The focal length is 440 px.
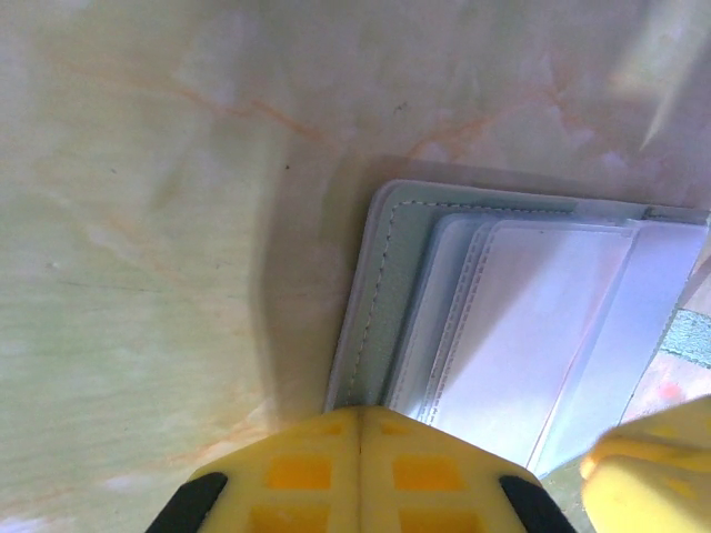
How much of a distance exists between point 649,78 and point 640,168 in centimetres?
2.6

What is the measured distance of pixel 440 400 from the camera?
10.5 cm

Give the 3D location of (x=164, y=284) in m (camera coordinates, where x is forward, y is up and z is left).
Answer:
(0.062, -0.003, 0.027)

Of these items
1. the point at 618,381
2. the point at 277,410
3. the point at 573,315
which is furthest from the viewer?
the point at 618,381

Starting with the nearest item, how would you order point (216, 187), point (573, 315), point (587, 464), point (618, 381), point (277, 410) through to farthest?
point (216, 187)
point (277, 410)
point (587, 464)
point (573, 315)
point (618, 381)

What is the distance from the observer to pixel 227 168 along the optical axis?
0.061 meters

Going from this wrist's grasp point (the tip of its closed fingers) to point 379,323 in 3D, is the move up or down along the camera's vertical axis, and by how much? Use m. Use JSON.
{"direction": "up", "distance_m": 0.018}

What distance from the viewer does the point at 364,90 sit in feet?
0.224

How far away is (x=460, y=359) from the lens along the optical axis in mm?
103

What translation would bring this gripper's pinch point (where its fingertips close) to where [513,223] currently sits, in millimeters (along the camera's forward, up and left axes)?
(1, 39, -34)

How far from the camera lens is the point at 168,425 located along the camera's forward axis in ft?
0.235

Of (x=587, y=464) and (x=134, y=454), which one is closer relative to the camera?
(x=134, y=454)

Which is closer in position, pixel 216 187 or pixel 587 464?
pixel 216 187

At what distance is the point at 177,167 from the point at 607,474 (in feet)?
0.345

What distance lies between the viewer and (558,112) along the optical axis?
9.6cm

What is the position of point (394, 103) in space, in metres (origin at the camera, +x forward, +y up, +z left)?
(0.072, 0.027, -0.007)

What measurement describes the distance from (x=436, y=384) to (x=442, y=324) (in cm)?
1.6

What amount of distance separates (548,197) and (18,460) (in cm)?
11.2

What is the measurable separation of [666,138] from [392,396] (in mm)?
112

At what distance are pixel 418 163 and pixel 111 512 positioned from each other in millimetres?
80

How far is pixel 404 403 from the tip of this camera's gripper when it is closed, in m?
0.011

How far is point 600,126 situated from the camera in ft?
0.351

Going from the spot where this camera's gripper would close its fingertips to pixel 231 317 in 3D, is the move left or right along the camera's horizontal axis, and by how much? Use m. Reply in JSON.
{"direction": "left", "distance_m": 0.021}

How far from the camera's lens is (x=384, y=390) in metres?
0.094

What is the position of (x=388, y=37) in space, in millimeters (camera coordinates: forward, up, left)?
(67, 35, -5)

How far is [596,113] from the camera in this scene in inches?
4.10
